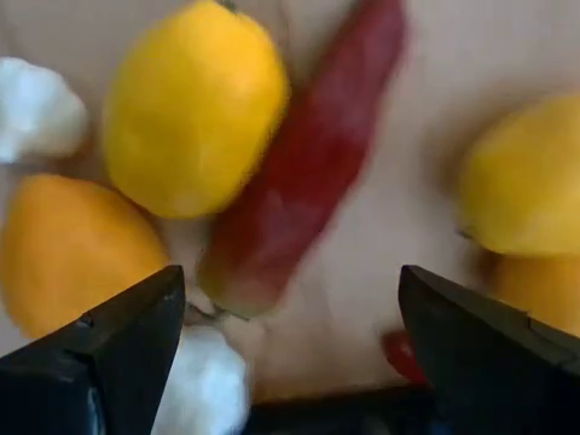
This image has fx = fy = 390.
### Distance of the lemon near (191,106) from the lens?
10.2 cm.

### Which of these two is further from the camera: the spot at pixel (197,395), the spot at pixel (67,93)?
The spot at pixel (197,395).

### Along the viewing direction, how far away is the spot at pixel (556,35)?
14.3 cm.

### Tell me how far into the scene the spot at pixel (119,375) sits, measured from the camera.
6.7 cm.

